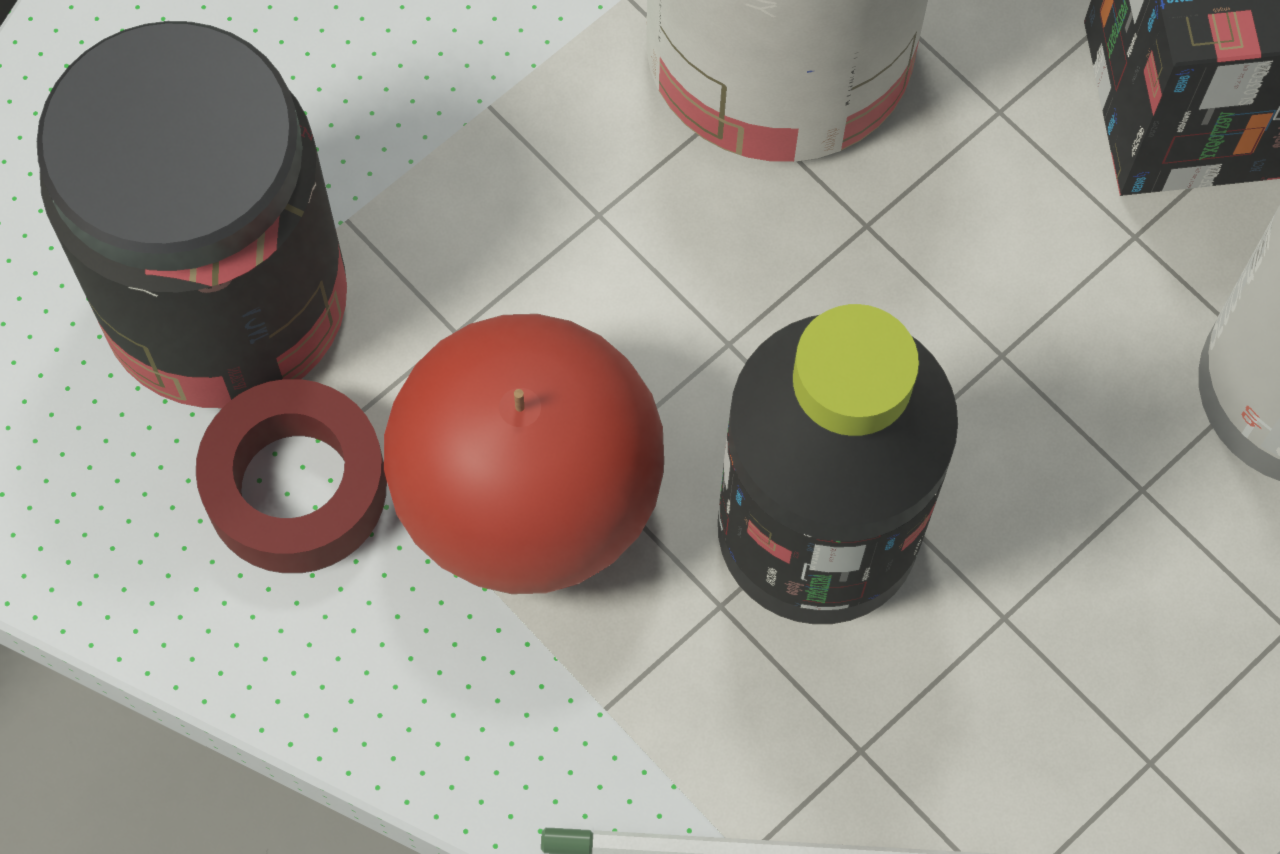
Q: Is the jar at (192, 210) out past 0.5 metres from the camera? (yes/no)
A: Yes
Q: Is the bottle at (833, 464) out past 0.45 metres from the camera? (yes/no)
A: Yes
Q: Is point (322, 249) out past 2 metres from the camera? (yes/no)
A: No
